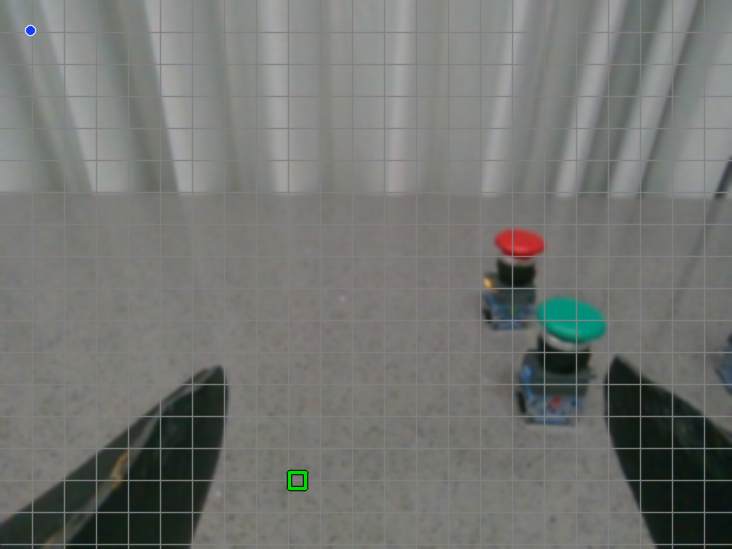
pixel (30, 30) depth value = 58.7 cm.
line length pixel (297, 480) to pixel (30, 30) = 67.8 cm.
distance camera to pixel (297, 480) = 24.9 cm.
